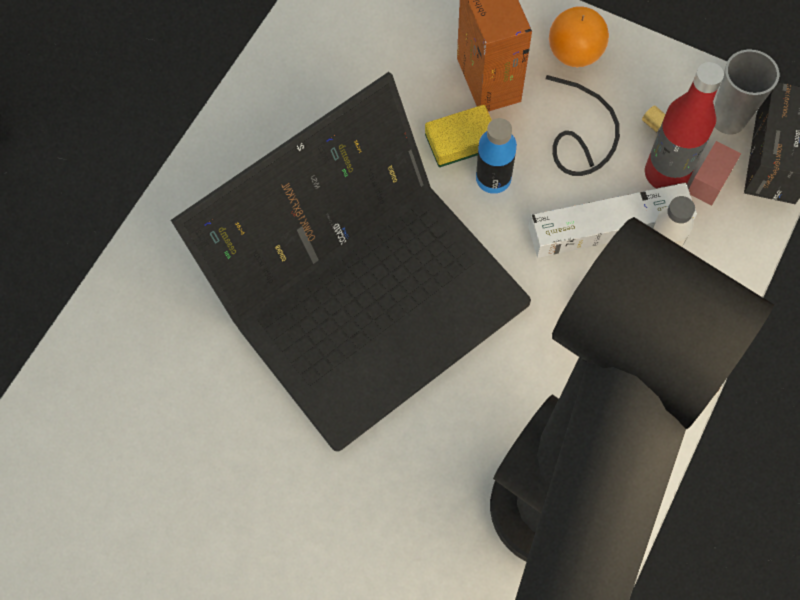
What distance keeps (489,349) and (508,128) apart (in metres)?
0.273

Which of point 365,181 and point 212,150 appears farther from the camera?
point 212,150

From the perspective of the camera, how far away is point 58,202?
7.489ft

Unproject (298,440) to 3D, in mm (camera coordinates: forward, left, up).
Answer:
(1298, 123, -170)

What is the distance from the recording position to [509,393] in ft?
4.310

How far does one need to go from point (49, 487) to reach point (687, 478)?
123.0 cm

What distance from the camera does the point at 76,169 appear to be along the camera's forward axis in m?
2.311

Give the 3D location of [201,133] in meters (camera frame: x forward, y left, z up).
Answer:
(1.459, 0.270, 0.227)

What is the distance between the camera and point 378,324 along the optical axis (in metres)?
1.337

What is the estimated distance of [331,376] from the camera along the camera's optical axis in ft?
4.312

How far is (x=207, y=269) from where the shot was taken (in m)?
1.265

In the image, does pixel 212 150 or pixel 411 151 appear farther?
pixel 212 150

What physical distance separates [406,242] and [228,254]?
0.781 feet

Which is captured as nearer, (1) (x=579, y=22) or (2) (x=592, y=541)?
(2) (x=592, y=541)

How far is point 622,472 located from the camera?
2.482 ft

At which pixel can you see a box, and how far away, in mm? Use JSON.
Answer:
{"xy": [493, 50], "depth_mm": 1328}

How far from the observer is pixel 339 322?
4.394 feet

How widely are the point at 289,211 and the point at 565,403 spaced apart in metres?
0.510
